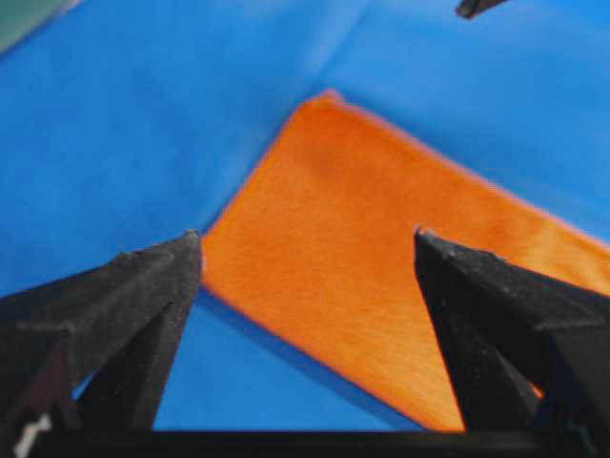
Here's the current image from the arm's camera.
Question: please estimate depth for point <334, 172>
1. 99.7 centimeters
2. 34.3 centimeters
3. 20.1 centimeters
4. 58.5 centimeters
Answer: 2

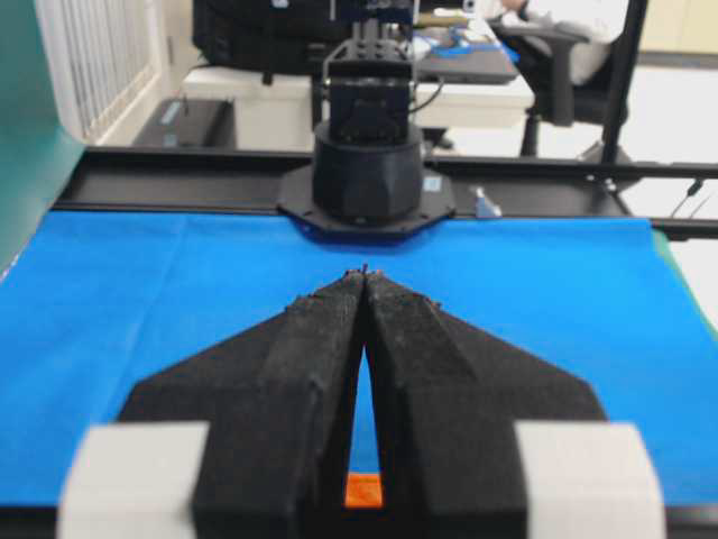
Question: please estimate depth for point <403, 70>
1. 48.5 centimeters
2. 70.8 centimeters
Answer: 2

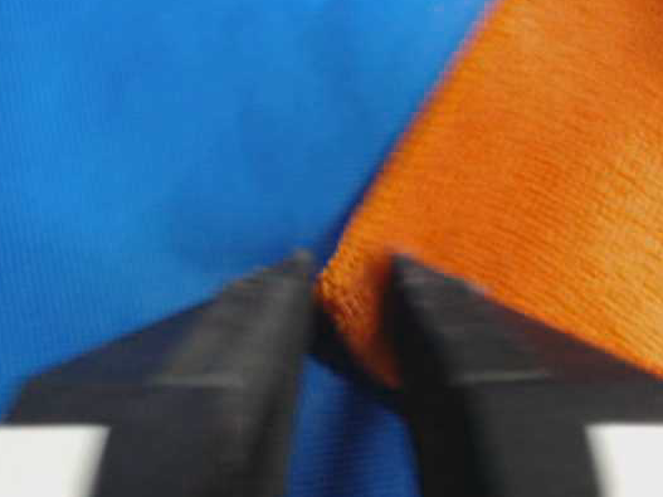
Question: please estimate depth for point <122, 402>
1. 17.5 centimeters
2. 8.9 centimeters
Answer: 2

